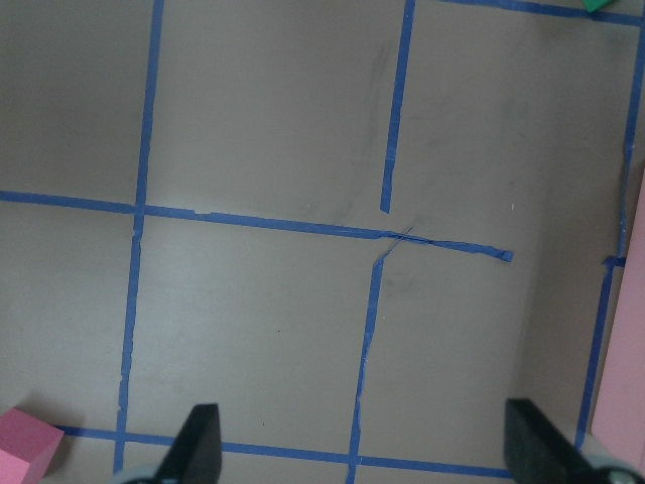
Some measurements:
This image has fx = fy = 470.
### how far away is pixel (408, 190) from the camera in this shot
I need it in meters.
Roughly 0.465 m.

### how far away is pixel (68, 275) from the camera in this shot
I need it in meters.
Roughly 0.470 m.

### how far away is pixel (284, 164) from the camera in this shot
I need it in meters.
Roughly 0.461 m.

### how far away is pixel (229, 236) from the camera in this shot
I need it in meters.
Roughly 0.467 m.

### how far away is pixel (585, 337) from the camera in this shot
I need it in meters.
Roughly 0.480 m.

